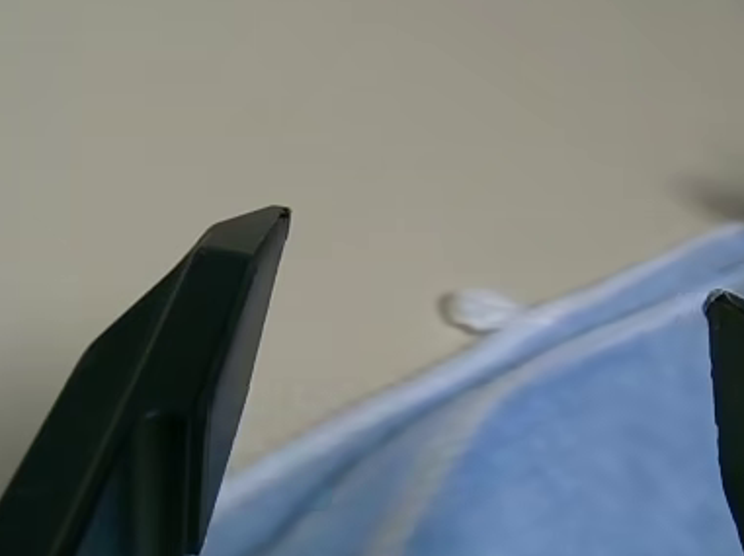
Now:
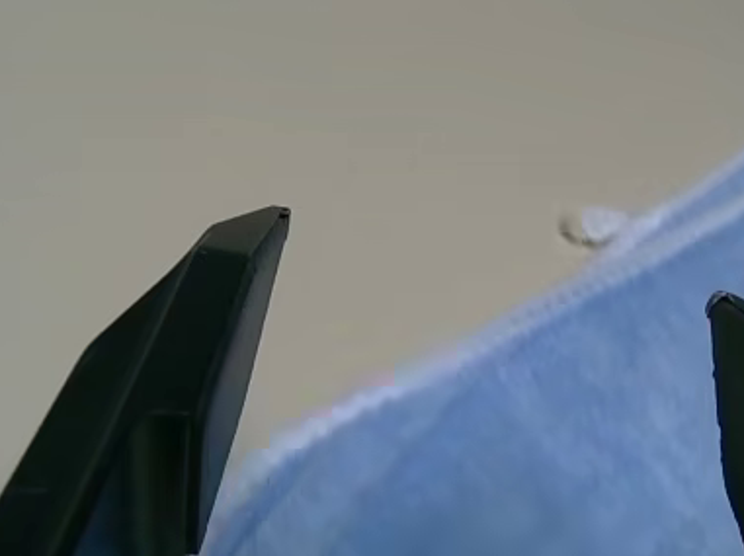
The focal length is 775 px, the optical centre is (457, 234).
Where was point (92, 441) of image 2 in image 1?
on the gripper
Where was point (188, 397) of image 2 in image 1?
on the gripper
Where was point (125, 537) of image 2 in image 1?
on the gripper
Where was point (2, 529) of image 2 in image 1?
on the gripper
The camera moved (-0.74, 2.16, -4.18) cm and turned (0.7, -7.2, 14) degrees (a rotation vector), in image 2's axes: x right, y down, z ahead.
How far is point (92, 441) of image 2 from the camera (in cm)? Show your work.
Same point in image 1: it moves with the camera, so can't triangulate
Depth by eye ≈ 7.2 cm
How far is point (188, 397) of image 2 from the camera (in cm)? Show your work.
Same point in image 1: it moves with the camera, so can't triangulate
Depth by eye ≈ 7.9 cm
